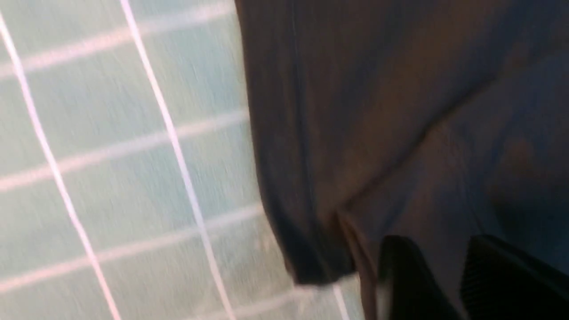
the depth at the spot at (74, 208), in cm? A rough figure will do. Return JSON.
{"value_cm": 17}
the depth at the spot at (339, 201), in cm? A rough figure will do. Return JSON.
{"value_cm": 17}
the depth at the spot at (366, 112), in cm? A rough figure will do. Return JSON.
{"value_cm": 17}
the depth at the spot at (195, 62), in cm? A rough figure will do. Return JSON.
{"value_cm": 16}
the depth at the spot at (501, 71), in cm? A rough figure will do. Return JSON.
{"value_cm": 17}
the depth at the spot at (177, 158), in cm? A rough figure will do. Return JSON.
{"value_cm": 17}
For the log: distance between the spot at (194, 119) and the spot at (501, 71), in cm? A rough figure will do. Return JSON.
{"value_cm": 13}
